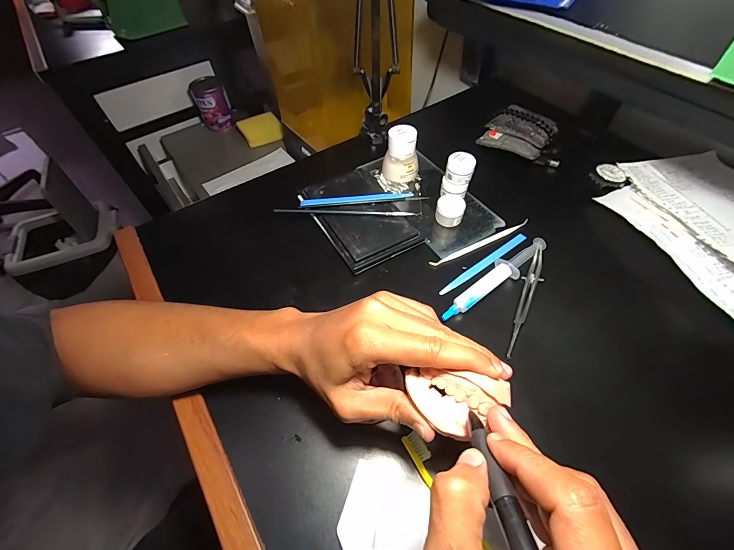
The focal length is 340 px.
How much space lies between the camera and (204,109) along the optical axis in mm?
881

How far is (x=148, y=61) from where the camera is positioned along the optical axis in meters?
0.841

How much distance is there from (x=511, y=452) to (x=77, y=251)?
1259 mm

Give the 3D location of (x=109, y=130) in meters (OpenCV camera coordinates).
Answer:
(-0.694, -0.389, 0.911)

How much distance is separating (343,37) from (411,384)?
640 millimetres

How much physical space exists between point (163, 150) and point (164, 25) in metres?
0.316

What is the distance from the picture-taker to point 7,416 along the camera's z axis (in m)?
0.238

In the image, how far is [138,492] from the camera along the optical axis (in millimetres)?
978

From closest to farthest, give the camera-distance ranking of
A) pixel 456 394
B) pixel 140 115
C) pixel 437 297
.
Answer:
pixel 456 394 < pixel 437 297 < pixel 140 115

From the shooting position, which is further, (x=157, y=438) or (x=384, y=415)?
(x=157, y=438)

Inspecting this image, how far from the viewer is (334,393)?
23.2cm

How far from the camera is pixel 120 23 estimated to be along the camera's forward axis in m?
0.777

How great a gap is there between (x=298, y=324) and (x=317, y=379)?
4.7 centimetres

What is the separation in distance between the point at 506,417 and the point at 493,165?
0.394m

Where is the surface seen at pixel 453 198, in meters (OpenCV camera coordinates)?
(0.104, -0.092, 0.407)

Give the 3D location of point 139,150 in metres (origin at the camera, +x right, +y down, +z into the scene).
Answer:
(-0.637, -0.350, 0.945)

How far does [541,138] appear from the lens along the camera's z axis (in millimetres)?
473

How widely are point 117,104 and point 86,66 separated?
0.106 metres

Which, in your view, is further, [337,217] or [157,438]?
[157,438]

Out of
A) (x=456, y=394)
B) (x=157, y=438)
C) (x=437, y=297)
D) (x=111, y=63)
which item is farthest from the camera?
(x=157, y=438)

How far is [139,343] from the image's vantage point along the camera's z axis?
0.891ft

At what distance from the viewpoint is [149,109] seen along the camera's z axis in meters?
0.927

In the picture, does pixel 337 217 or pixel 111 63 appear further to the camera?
pixel 111 63
